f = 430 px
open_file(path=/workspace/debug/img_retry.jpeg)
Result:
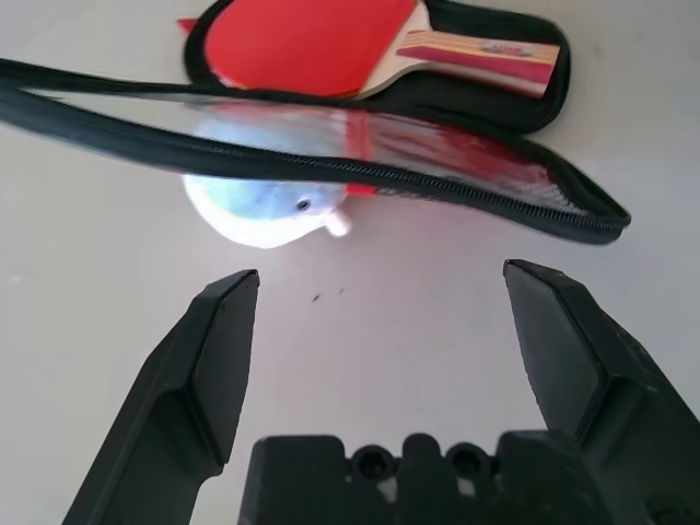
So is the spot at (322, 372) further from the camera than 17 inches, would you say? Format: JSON {"value": false}
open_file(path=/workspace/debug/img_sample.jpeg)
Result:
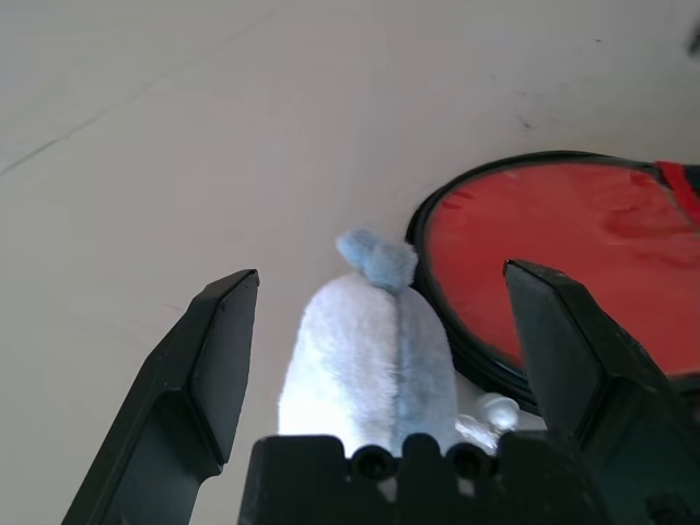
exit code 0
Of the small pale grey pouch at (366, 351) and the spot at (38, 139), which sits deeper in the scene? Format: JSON {"value": "spot at (38, 139)"}
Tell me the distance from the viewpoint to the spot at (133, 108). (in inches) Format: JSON {"value_in": 16.8}
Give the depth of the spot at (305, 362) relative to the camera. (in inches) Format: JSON {"value_in": 6.4}
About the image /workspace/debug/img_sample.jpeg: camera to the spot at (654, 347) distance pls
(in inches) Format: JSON {"value_in": 8.4}
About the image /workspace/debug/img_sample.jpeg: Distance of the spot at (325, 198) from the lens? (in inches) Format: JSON {"value_in": 12.4}
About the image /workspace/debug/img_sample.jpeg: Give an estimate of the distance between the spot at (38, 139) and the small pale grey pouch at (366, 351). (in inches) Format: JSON {"value_in": 16.1}
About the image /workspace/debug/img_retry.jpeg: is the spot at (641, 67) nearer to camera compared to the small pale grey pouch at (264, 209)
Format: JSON {"value": false}
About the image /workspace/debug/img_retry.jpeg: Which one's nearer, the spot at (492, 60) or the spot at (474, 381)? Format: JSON {"value": "spot at (474, 381)"}
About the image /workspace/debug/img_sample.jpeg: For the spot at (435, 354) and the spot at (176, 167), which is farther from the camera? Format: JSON {"value": "spot at (176, 167)"}
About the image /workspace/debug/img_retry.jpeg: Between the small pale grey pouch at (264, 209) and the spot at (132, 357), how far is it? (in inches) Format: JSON {"value_in": 4.0}
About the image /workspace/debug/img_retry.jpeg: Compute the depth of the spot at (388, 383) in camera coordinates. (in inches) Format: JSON {"value_in": 8.0}
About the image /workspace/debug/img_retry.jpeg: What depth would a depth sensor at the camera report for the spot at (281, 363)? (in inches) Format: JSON {"value_in": 8.3}
